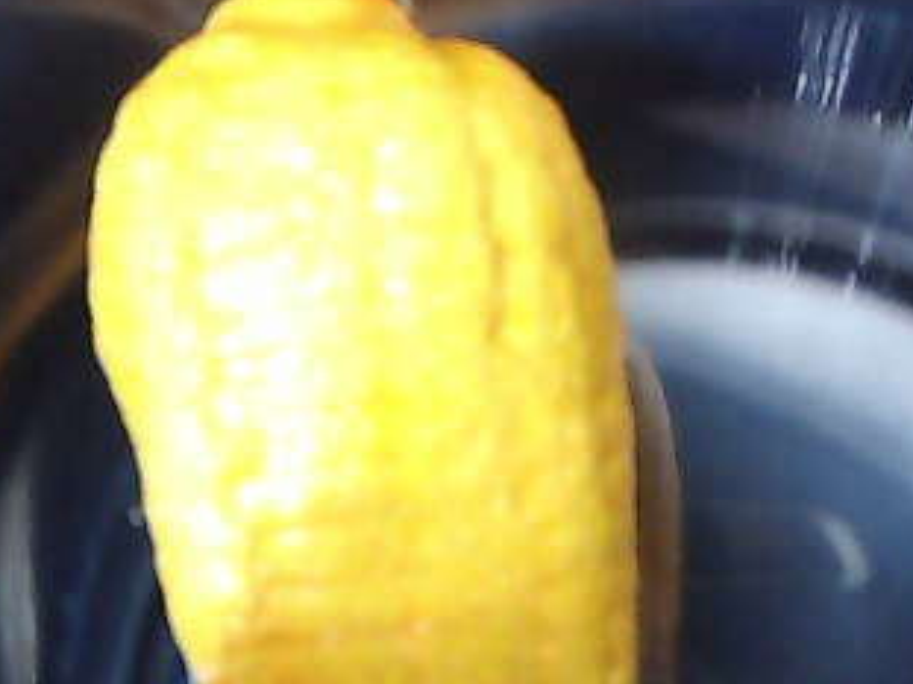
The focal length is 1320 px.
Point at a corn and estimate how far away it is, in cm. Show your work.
Pixel: (374, 612)
Endpoints: (174, 636), (637, 574)
Size in pixels = sqrt((637 - 174)^2 + (636 - 574)^2) = 467 px
Actual size ≈ 3.6 cm
Distance = focal length * actual size / size in pixels = 1320 * 3.6 / 467 = 10.2 cm
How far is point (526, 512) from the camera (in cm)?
9.6
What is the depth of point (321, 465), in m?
0.092
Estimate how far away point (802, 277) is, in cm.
18.3
